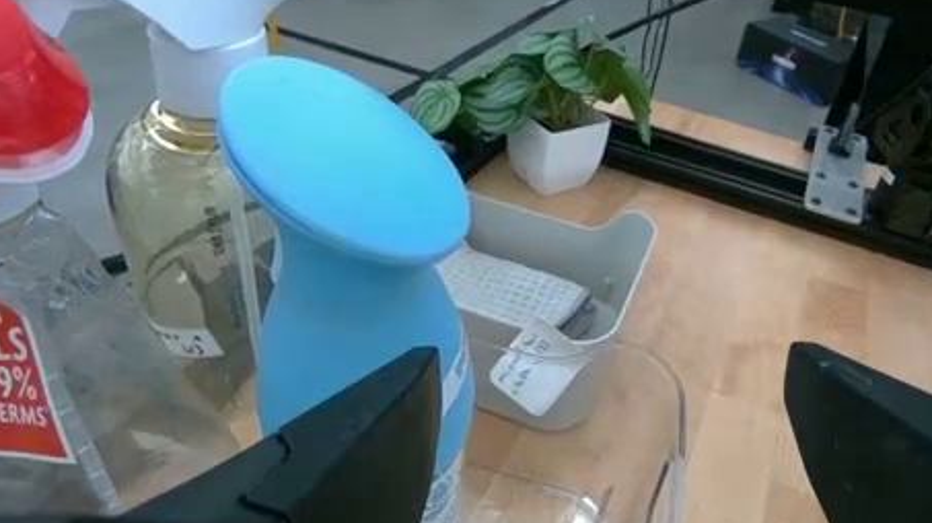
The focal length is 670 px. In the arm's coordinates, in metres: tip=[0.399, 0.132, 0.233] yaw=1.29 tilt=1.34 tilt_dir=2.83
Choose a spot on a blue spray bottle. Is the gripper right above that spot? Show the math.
Blue spray bottle: pixel (348, 182)
Going straight down, the gripper lands: below the picture
Gap right in the picture ≈ -0.053 m
Gap up in the picture ≈ 0.040 m
Picture right, in the arm's axes = (cos(yaw), sin(yaw)) = (cos(1.29), sin(1.29)) = (0.277, 0.961)
Picture up, in the arm's axes = (-sin(yaw), cos(yaw)) = (-0.961, 0.277)
Move = gap right × picture right + gap up × picture up = -0.053 × (0.277, 0.961) + 0.040 × (-0.961, 0.277) = (-0.053, -0.040) m
Goal = tip + move = (0.399, 0.132) + (-0.053, -0.040) = (0.346, 0.092) m
Distance to move = √((-0.053)² + (-0.040)²) = 0.066 m
Lined up (within 0.02 m)? 0.066 ≥ 0.02, so no
